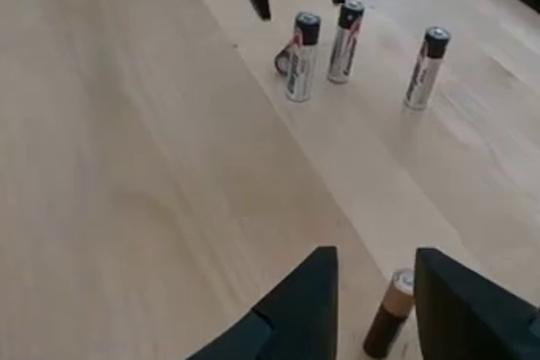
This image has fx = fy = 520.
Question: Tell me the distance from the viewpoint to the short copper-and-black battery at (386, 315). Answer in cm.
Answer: 16.5 centimetres

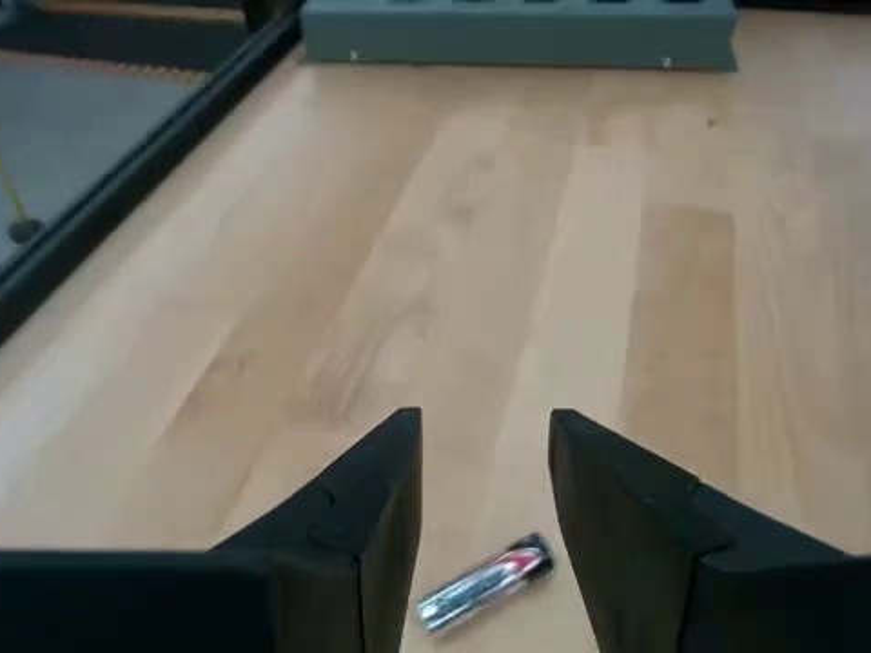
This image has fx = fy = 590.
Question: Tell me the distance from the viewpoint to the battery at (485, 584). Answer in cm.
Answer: 20.3 centimetres

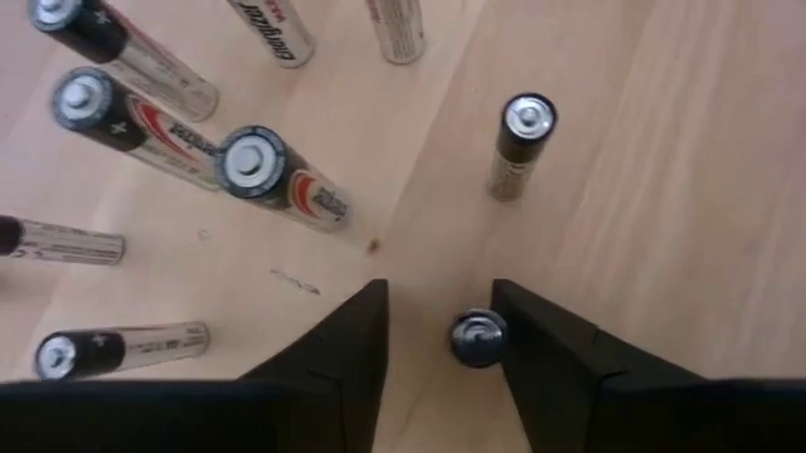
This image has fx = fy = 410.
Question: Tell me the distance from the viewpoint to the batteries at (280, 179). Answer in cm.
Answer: 7.5 centimetres

